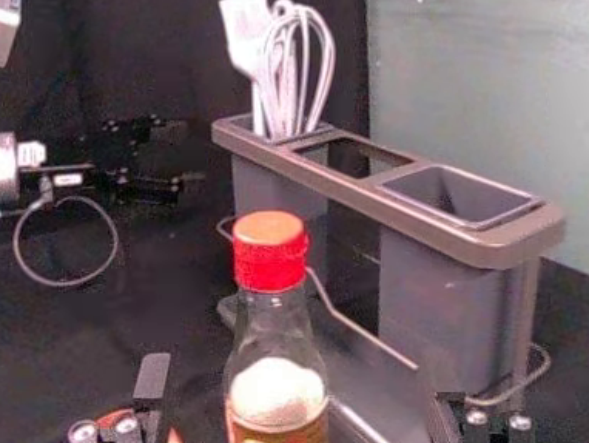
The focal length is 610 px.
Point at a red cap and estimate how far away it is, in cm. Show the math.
Pixel: (270, 238)
Opposite edges: (270, 212), (270, 290)
Span in pixels = 290 - 212 = 78 px
Real span ≈ 3.3 cm
Distance from the camera = focal length · real span / span in pixels = 610 · 3.3 / 78 = 25.8 cm
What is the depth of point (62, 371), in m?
0.43
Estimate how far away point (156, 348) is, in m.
0.45
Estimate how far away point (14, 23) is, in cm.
40.0
